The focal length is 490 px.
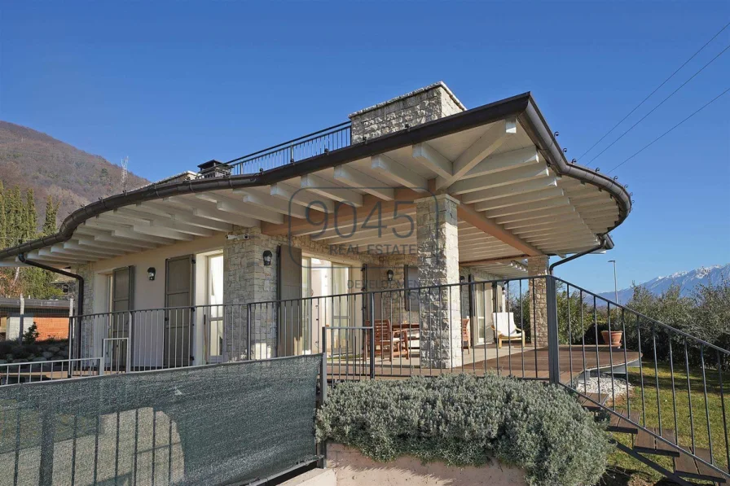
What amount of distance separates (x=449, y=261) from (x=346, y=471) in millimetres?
2719

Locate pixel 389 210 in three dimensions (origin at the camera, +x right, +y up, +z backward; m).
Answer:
(0.33, 0.45, -6.79)

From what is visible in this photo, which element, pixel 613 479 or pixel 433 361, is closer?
pixel 613 479

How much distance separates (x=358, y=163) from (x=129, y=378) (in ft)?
11.1

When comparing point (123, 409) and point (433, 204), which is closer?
point (123, 409)

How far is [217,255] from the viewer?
8992 mm

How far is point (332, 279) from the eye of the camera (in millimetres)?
10562

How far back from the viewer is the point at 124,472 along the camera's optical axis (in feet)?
9.88

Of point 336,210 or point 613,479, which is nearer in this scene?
point 613,479

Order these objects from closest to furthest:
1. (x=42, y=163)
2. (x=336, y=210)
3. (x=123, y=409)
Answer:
(x=123, y=409) → (x=336, y=210) → (x=42, y=163)

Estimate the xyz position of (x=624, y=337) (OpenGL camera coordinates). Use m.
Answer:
(2.00, -0.73, -3.81)

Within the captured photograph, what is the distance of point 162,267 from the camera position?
374 inches

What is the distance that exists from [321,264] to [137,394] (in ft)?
24.1

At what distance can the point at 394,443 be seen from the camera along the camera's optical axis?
4012 millimetres

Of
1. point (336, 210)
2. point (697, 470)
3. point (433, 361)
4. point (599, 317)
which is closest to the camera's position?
point (697, 470)

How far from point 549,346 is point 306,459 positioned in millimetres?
2293

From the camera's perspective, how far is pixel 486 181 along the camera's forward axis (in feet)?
19.8

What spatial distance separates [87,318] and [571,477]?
11.1m

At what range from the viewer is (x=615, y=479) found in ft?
15.6

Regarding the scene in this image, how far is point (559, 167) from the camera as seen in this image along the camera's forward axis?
217 inches

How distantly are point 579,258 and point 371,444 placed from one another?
872 centimetres

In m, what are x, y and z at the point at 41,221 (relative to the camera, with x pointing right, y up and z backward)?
(-36.24, 2.47, -55.53)

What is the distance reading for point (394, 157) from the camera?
18.0ft
